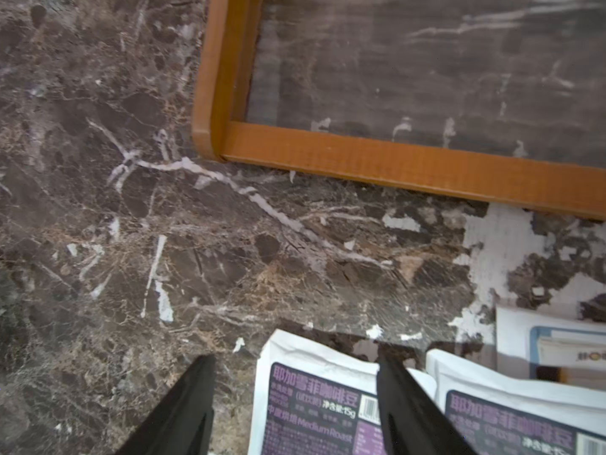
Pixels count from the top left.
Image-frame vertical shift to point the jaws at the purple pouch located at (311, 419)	down
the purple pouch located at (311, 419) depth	0.161m
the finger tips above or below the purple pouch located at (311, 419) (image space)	above
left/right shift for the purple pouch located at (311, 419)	0.009m to the right
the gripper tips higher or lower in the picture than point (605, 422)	higher
